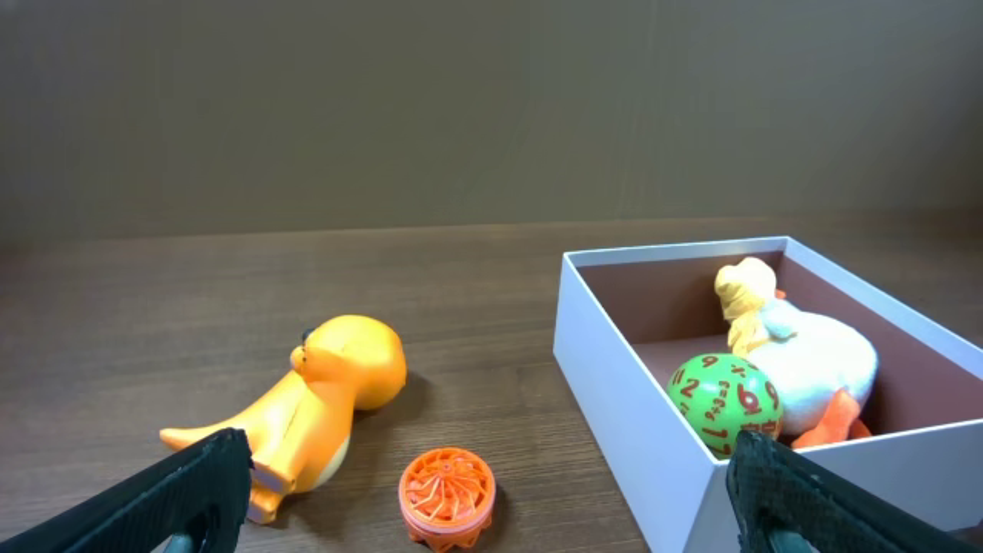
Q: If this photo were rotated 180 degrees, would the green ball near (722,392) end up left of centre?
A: yes
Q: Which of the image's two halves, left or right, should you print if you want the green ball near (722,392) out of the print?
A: left
